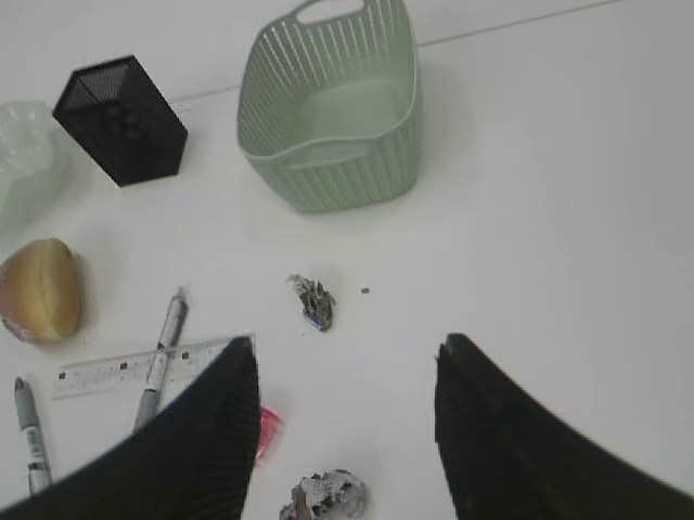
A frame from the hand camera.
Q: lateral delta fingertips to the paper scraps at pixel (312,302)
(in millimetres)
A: left: 20 millimetres
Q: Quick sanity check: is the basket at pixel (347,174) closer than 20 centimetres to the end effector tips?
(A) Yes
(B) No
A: B
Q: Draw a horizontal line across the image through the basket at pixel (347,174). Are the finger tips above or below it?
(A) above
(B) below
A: B
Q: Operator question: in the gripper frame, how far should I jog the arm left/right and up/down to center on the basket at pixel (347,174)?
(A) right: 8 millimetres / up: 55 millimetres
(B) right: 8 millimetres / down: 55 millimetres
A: B
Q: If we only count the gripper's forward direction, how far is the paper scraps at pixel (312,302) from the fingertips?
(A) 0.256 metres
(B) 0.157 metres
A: A
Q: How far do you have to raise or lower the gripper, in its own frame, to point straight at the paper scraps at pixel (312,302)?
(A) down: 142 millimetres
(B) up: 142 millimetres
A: A
